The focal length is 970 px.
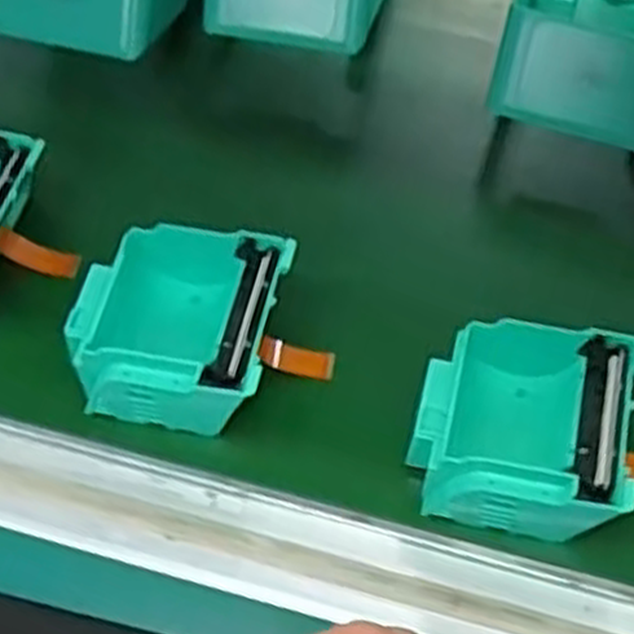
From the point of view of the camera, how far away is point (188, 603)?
38.1 centimetres

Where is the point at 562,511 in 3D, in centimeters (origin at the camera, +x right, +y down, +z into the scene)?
(8.4, 6.7, 32.3)

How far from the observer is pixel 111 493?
0.371 m

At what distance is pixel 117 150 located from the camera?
18.57 inches

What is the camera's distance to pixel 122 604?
377 millimetres

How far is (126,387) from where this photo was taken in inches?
14.70

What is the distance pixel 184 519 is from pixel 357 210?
209mm

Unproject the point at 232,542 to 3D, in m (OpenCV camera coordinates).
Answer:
(-0.031, 0.084, 0.357)

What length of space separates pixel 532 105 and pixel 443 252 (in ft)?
0.302

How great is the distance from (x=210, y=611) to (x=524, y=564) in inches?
4.95

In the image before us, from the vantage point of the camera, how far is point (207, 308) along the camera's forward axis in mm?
421

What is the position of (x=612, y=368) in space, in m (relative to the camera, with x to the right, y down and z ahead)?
(0.111, 0.019, 0.355)

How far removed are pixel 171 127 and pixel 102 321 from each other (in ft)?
0.451

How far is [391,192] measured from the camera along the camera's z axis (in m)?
0.512

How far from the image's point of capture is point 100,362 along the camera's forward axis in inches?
14.57

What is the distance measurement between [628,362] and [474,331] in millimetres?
59

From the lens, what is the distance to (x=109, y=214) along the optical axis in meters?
0.460
